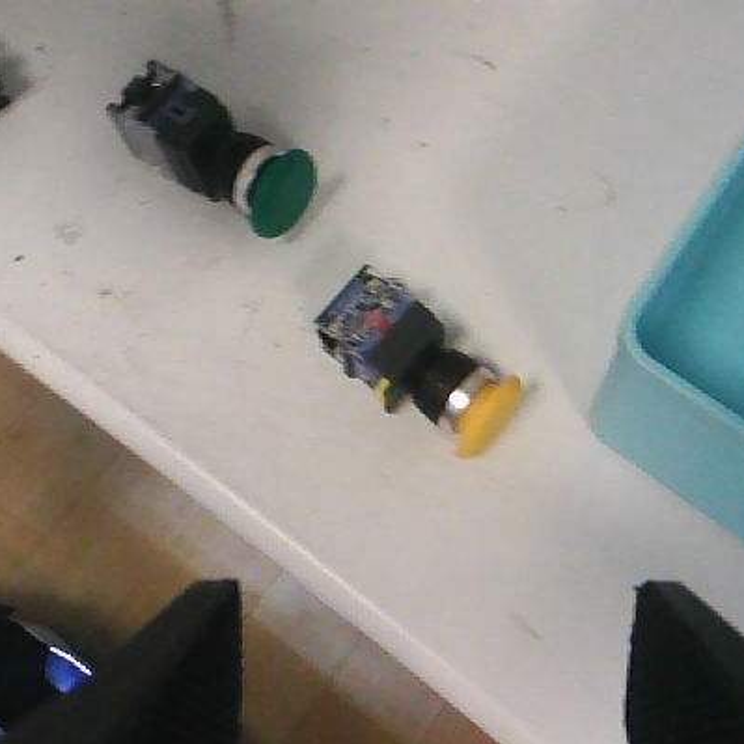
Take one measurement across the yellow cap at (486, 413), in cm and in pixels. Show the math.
Real size ≈ 3.5 cm
Endpoints: (457, 454), (513, 377)
Apparent size = √((513 - 457)² + (454 - 377)²) = 95 px
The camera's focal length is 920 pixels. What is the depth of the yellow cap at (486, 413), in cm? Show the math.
Distance = focal length × real size / apparent size = 920 × 3.5 / 95 = 33.9 cm
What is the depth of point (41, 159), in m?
0.386
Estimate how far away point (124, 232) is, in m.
0.380
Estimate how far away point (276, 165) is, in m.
0.349
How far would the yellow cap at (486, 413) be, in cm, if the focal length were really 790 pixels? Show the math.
Distance = focal length × real size / apparent size = 790 × 3.5 / 95 = 29.1 cm
